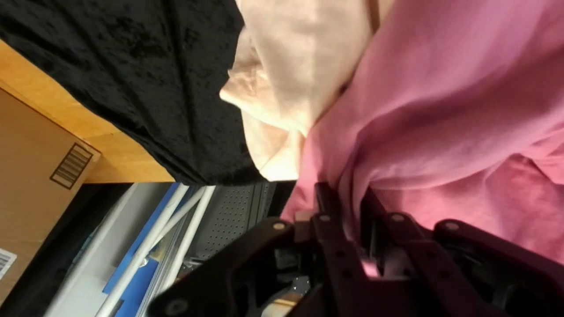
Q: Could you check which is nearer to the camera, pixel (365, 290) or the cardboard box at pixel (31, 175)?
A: pixel (365, 290)
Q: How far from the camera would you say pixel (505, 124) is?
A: 14.7 cm
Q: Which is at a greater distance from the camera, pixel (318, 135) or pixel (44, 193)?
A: pixel (44, 193)
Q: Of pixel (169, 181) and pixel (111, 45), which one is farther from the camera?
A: pixel (169, 181)
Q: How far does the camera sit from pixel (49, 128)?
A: 56.0 cm
